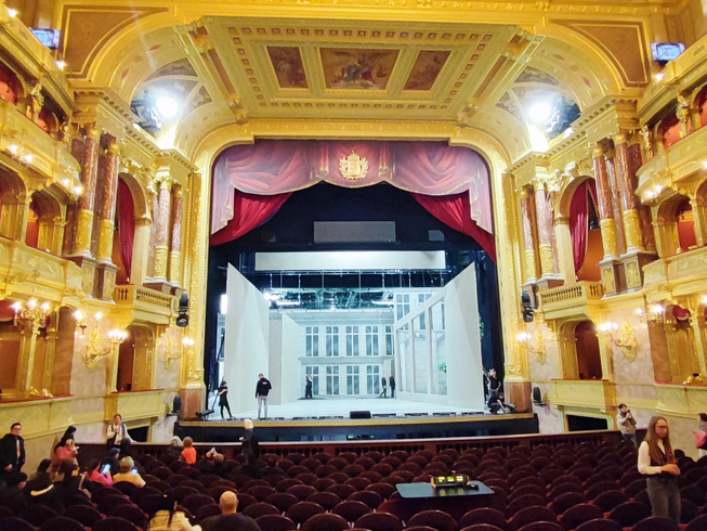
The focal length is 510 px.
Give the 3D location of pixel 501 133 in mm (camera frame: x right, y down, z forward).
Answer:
(5515, -4895, 18756)

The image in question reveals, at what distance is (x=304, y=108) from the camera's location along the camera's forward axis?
59.7 ft

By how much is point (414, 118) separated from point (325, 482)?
1483 centimetres

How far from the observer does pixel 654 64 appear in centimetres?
1405

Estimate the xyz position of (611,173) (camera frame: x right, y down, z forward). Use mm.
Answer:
(7468, -2654, 14604)

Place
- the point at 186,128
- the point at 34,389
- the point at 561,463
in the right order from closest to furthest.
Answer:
the point at 561,463 → the point at 34,389 → the point at 186,128

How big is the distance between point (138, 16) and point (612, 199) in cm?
1405

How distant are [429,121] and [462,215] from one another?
12.3ft

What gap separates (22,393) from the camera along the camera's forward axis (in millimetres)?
10863

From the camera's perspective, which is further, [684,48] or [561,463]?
[684,48]

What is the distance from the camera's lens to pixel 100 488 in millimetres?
6381

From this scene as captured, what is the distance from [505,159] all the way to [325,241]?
7434 mm

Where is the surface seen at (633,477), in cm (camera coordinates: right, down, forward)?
(381, 287, 686)

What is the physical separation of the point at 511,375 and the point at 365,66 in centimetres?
1138

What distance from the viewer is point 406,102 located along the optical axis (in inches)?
711

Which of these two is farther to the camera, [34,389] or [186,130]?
[186,130]

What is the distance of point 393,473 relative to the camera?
7.33 meters

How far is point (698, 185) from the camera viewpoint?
40.4 feet

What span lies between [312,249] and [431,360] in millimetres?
7750

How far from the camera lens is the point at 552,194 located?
17180 mm

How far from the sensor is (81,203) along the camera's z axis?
12686 millimetres

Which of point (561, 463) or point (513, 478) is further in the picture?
point (561, 463)

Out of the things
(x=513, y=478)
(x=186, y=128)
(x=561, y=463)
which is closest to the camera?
(x=513, y=478)
